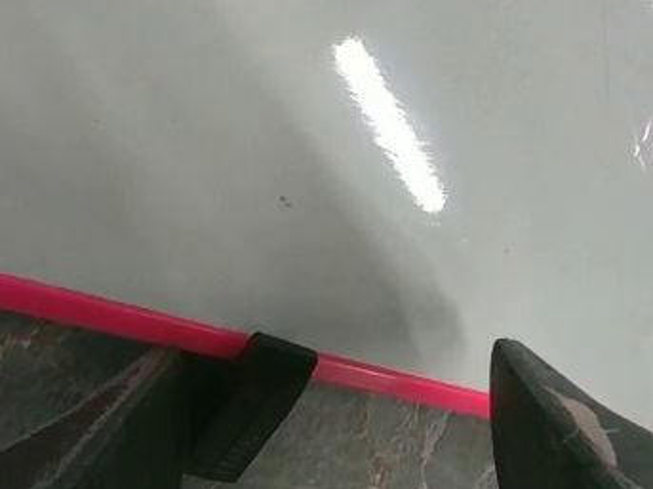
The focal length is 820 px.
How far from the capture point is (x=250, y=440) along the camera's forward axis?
160mm

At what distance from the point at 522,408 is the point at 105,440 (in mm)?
58

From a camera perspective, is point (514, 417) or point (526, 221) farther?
point (526, 221)

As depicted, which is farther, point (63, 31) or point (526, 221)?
point (526, 221)

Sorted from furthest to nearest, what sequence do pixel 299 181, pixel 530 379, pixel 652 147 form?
pixel 652 147 → pixel 299 181 → pixel 530 379

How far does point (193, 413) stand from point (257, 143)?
5.2 centimetres

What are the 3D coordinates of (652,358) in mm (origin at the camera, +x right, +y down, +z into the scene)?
(79, 28, 197)

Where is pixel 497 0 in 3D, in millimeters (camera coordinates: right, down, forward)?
(35, -50, 167)

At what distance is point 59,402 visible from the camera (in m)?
0.16

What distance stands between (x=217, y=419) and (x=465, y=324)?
0.06m

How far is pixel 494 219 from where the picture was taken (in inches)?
7.01

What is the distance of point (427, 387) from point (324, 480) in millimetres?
31

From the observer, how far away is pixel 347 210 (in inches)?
6.55

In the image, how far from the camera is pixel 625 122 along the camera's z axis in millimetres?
184

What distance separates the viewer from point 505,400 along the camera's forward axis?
0.13m

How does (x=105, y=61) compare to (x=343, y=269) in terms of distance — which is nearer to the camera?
(x=105, y=61)

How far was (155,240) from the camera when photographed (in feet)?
0.51

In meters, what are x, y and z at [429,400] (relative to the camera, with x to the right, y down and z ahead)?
(0.023, 0.035, 0.181)

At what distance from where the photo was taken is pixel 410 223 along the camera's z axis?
17.1 cm

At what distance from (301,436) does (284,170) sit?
0.200 feet

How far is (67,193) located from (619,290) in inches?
4.96

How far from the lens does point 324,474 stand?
0.18 meters

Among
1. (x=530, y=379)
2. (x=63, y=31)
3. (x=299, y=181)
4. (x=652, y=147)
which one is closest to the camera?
(x=530, y=379)
